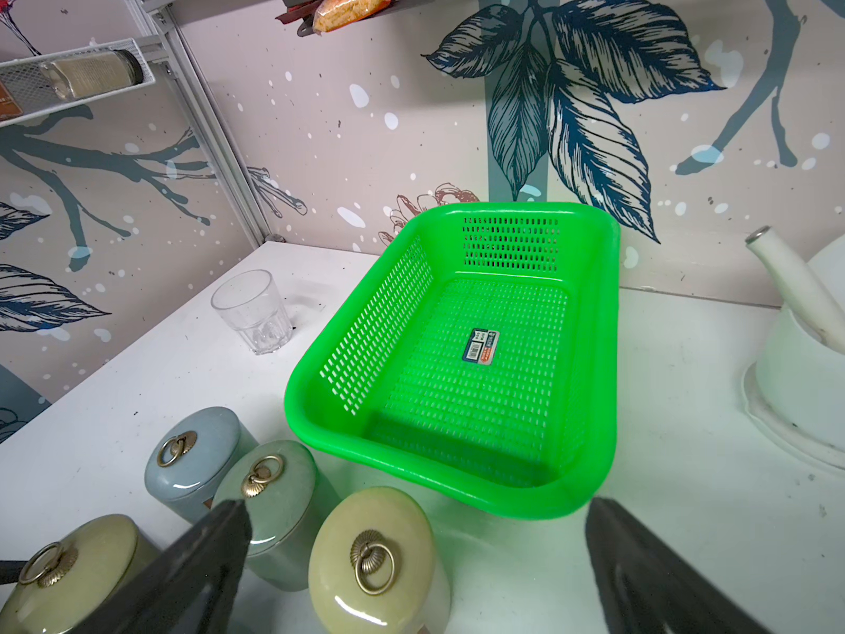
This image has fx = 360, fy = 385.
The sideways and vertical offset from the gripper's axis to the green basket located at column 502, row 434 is 8.4cm right and 16.6cm down.
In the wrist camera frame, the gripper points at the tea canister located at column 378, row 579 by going down.
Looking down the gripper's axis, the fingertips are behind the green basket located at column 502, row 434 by 20.0cm.
